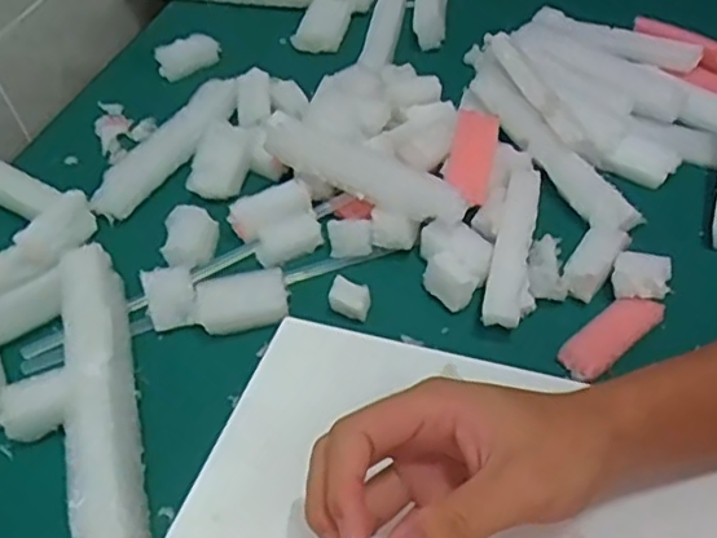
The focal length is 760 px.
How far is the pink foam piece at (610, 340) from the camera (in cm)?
45.2
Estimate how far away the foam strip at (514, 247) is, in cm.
46.9
